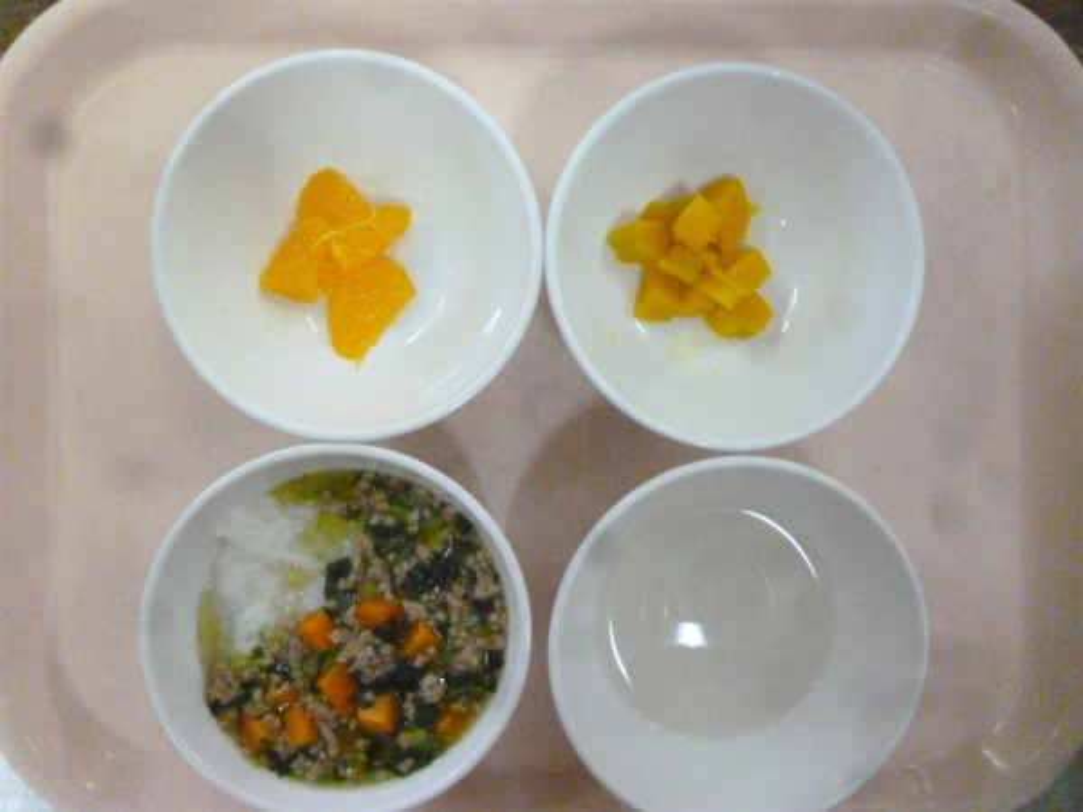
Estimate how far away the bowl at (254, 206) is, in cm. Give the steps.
Opposite edges: (150, 245), (544, 245)
True span ≈ 13.4 cm
Span in the image = 544 - 150 = 394 px
Focal length ≈ 880 px
Distance = focal length · true span / span in the image = 880 · 13.4 / 394 = 29.9 cm
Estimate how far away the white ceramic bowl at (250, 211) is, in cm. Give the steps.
Opposite edges: (149, 246), (542, 246)
True span ≈ 13.4 cm
Span in the image = 542 - 149 = 393 px
Distance = focal length · true span / span in the image = 880 · 13.4 / 393 = 30.0 cm
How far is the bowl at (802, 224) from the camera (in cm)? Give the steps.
Opposite edges: (738, 62), (738, 452)
True span ≈ 13.5 cm
Span in the image = 452 - 62 = 390 px
Distance = focal length · true span / span in the image = 880 · 13.5 / 390 = 30.5 cm
